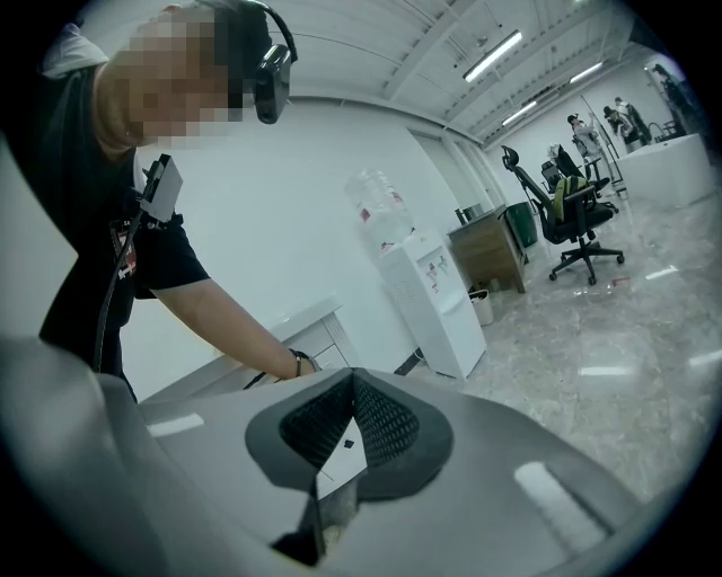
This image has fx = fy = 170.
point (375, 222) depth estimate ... 0.926 meters
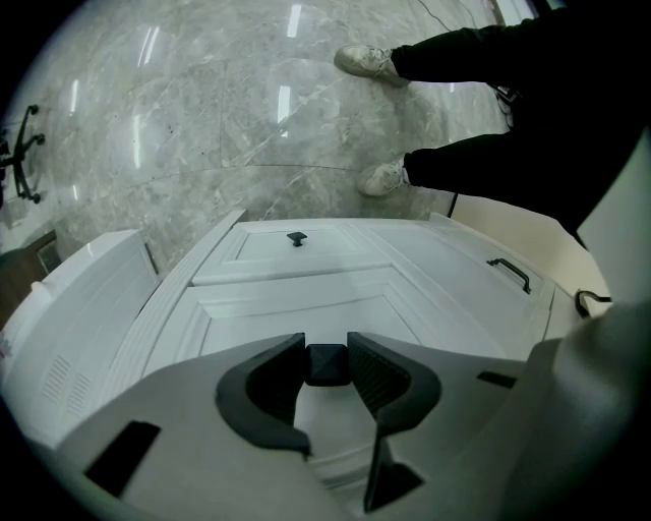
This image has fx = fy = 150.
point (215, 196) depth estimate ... 0.456 meters
